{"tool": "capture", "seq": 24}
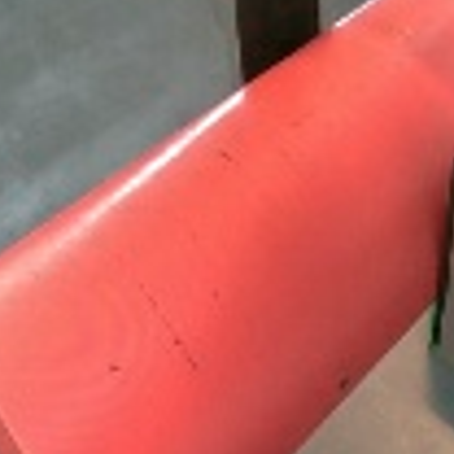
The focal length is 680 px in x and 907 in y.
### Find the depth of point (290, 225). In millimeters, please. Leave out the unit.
115

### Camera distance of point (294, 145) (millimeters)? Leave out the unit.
123

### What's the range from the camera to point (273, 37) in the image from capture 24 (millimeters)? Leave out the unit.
161

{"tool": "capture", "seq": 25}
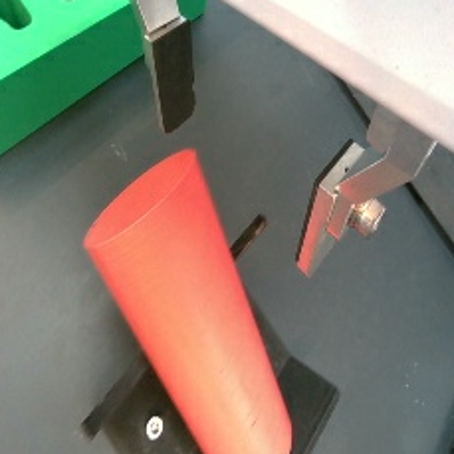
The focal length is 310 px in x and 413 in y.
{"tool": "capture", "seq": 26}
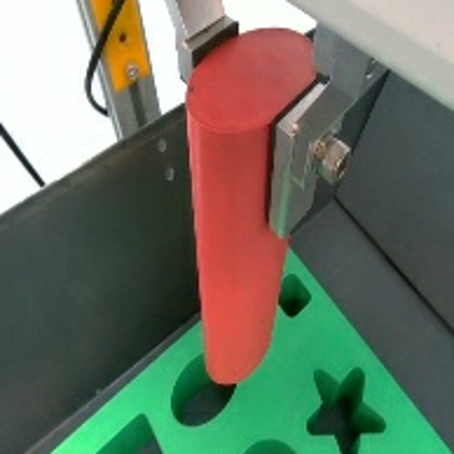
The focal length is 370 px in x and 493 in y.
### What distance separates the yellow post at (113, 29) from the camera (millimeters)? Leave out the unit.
275

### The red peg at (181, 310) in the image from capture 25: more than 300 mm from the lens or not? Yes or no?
No

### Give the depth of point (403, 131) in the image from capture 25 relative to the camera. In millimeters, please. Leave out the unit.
91

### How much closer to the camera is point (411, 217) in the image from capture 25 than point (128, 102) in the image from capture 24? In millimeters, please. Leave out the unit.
197

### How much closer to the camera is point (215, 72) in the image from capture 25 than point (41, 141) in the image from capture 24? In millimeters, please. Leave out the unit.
204

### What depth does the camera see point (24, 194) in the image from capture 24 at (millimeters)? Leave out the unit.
485

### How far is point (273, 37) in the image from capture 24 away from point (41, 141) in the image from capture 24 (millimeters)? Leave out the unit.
362

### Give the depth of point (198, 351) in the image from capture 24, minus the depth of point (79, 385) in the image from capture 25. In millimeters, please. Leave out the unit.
-87

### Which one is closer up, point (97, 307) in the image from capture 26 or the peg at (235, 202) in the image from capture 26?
peg at (235, 202) in the image from capture 26

